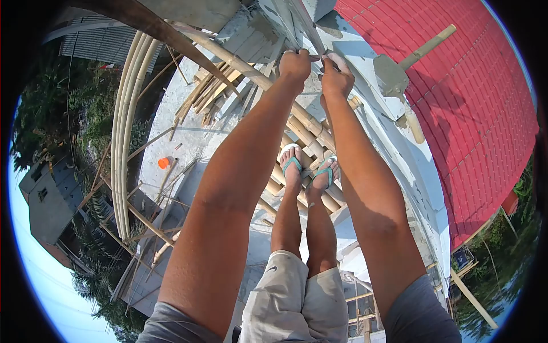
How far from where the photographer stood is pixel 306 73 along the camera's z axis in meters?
0.310

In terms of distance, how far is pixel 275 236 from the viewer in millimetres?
585

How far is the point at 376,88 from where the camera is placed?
0.356 metres

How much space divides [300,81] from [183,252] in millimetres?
333

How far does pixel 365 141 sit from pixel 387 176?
0.073 metres

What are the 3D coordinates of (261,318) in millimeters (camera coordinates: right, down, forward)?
(-45, 377, 344)

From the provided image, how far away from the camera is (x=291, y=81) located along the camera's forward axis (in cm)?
28.4

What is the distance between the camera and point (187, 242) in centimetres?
14.9

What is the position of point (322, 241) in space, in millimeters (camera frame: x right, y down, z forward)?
(154, 236, 576)

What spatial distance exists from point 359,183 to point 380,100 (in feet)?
0.942

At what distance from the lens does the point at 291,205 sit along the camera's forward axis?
0.713 meters

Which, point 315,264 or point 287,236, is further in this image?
point 287,236

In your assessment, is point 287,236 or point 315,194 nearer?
point 287,236

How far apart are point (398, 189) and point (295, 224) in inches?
18.01

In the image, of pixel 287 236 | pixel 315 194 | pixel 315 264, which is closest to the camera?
pixel 315 264

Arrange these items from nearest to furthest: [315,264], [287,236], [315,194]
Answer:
[315,264] < [287,236] < [315,194]

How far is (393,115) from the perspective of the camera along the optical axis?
15.13 inches

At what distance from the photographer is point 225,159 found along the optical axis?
20.5 centimetres

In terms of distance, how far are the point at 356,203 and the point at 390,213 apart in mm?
60

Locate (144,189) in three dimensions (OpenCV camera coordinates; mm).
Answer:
(-3198, 357, 3287)

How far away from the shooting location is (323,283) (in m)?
0.440

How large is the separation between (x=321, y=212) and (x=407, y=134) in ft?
1.525
